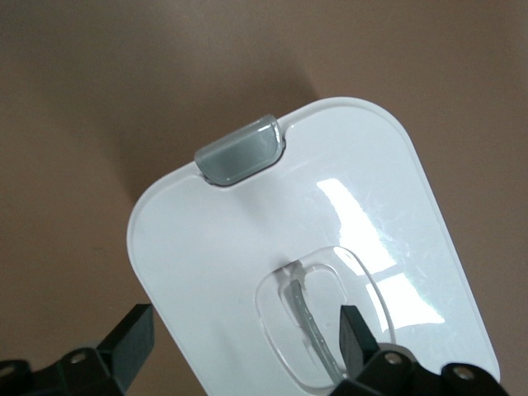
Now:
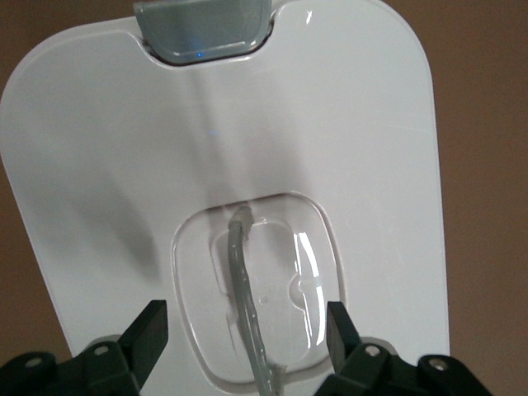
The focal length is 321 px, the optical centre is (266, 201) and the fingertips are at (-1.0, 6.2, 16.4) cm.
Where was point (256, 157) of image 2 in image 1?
[297, 230]
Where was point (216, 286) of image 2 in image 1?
[290, 322]
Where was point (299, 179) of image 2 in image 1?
[331, 236]
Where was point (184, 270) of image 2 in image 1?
[265, 315]
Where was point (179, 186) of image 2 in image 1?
[249, 261]
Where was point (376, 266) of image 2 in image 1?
[405, 283]
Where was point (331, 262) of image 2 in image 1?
[370, 288]
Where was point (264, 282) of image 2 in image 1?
[324, 312]
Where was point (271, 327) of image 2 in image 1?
[337, 343]
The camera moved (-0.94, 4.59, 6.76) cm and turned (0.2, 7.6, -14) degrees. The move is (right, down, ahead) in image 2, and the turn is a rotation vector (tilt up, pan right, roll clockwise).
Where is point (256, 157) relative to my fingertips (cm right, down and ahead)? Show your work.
In image 1: (297, 230)
Lens distortion: small
With the camera's turn undone = (297, 230) rotated by (-0.2, -7.6, 14) degrees = (247, 232)
Disparity in y = 232 - 157 = 75 px
Pixels from centre = 232 - 201 = 31 px
Depth = (focal length * move down - pixels from centre * move ahead) / disparity = (321 * 4.59 - 31 * 6.76) / 75 = (1473.39 - 209.56) / 75 = 1263.83 / 75 = 16.9 cm
Right of the camera = (x - centre x) * depth / focal length = (256 - 266) * 16.9 / 321 = -0.5 cm
Down from the camera = (y - centre y) * depth / focal length = (157 - 201) * 16.9 / 321 = -2.3 cm
Offset = (right, down, depth) - fingertips = (-0.5, -2.3, 16.9) - (-1.0, 6.2, 16.4) = (0.5, -8.5, 0.5) cm
Would the fingertips close on that exact spot? no
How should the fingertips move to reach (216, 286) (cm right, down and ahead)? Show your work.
In image 1: (290, 322)
Lens distortion: small
With the camera's turn undone = (290, 322) rotated by (-0.2, -7.6, 14) degrees = (217, 321)
Disparity in y = 321 - 286 = 35 px
Pixels from centre = 321 - 201 = 120 px
Depth = (focal length * move down - pixels from centre * move ahead) / disparity = (321 * 4.59 - 120 * 6.76) / 35 = (1473.39 - 811.2) / 35 = 662.19 / 35 = 18.9 cm
Right of the camera = (x - centre x) * depth / focal length = (216 - 266) * 18.9 / 321 = -2.9 cm
Down from the camera = (y - centre y) * depth / focal length = (286 - 201) * 18.9 / 321 = 5.0 cm
Offset = (right, down, depth) - fingertips = (-2.9, 5.0, 18.9) - (-1.0, 6.2, 16.4) = (-1.9, -1.2, 2.5) cm
Would the fingertips close on that exact spot? no
